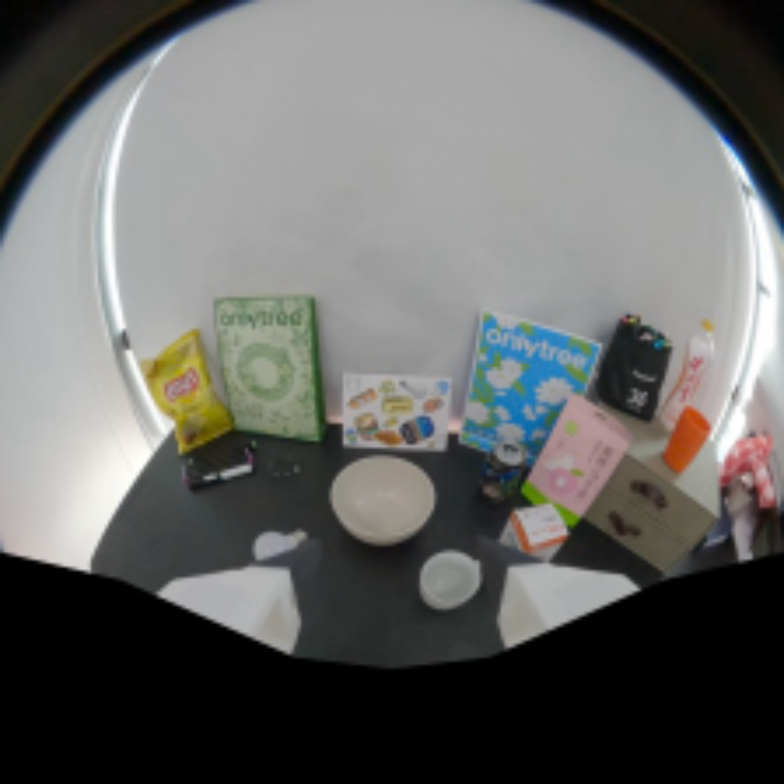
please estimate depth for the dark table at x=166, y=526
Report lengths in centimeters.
I'd say 39.2cm.

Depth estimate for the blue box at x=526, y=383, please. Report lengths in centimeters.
About 48.6cm from the camera.

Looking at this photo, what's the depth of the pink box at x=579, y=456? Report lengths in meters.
I'd estimate 0.420m.

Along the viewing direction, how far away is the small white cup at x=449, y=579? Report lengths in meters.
About 0.350m.

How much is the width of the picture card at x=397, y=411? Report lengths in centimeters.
Just about 14.0cm.

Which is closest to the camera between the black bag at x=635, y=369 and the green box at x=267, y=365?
The black bag is the nearer one.

